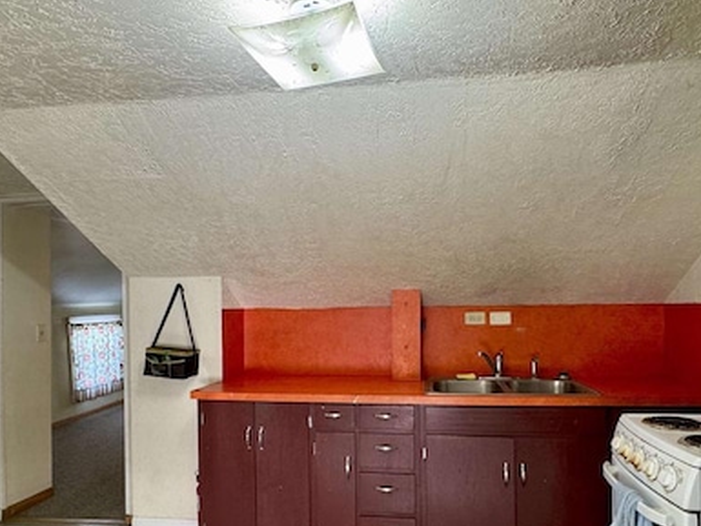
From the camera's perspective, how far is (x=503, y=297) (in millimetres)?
2974

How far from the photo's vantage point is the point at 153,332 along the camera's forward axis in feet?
10.2

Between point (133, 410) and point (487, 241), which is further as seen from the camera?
point (133, 410)

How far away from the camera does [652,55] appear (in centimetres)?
168

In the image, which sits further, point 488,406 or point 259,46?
point 488,406

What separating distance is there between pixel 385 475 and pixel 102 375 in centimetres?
507

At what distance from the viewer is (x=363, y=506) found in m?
2.44

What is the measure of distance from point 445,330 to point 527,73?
173 cm

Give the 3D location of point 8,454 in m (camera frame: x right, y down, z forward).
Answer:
(-2.30, 1.31, 3.26)

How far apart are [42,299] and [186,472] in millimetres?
1777

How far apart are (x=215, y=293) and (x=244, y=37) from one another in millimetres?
1987

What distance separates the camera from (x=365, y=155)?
2189 mm

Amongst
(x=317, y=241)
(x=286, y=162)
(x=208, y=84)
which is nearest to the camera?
(x=208, y=84)

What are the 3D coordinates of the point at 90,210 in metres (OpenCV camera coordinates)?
(-1.36, -0.26, 2.67)

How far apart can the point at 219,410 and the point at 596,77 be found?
2.34m

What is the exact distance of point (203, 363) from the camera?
3.03 metres

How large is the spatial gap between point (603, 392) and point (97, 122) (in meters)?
2.64

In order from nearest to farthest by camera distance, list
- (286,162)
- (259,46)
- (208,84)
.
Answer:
1. (259,46)
2. (208,84)
3. (286,162)

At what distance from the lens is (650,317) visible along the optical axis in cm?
289

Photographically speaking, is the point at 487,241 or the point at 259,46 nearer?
the point at 259,46

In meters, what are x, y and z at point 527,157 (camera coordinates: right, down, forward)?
(0.76, -0.44, 2.12)

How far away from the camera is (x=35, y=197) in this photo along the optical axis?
11.1ft

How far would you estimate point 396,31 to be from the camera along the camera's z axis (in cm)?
159
